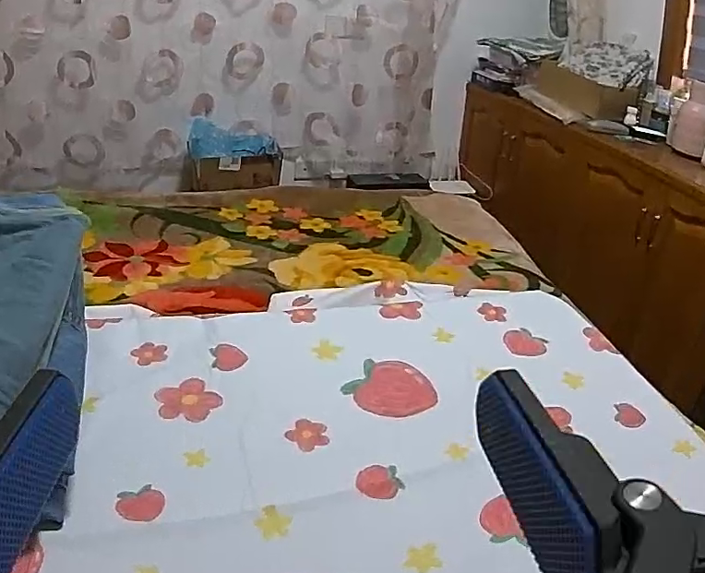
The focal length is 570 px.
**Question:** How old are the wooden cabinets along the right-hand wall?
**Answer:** Their age cannot be determined from the photo.

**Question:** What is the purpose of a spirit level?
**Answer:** A spirit level is used to check whether a surface is perfectly horizontal or vertical.

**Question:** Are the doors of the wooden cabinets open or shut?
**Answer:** The visible cabinet doors are shut.

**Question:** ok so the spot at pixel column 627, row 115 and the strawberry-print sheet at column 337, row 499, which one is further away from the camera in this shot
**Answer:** the spot at pixel column 627, row 115

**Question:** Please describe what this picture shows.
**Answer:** The picture shows a bedroom seen from between two blue and black gripper jaws, with printed bedding, blue fabric on the left, a patterned curtain at the back and wooden cabinets on the right.

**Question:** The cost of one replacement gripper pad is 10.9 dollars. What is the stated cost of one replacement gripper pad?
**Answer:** 10.9 dollars

